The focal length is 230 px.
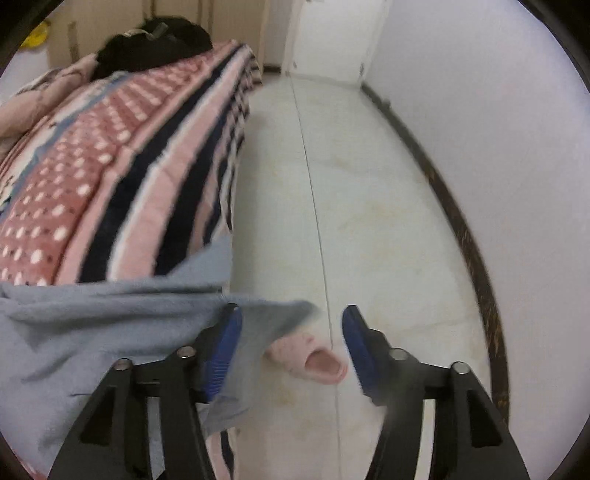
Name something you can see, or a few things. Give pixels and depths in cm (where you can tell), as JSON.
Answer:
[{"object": "tiled floor", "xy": [369, 207], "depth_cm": 96.4}, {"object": "pink slipper", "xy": [313, 360], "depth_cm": 58.9}, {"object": "white wall", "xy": [498, 111]}, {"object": "pants", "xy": [111, 325]}]

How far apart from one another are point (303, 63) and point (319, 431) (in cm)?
271.8

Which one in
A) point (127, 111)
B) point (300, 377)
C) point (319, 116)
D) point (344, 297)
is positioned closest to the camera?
point (127, 111)

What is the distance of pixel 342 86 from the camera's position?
6.084 feet

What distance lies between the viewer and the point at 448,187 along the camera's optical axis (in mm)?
1017

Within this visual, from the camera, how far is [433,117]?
1033mm

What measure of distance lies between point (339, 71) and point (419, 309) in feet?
7.70

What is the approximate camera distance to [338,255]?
816mm

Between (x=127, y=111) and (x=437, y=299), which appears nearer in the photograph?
(x=127, y=111)

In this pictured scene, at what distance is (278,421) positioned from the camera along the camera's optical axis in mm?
517

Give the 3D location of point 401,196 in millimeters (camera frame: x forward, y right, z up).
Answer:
(1044, 575, 282)

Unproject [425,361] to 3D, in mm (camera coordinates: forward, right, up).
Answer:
(649, 495, -399)

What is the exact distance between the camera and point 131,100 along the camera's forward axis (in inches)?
11.69

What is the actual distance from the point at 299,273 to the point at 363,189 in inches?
21.61

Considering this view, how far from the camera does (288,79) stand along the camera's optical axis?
1.75 metres

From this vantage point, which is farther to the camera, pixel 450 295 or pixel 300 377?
pixel 450 295

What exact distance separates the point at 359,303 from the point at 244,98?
0.75 m

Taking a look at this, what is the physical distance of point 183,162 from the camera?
23.1 cm
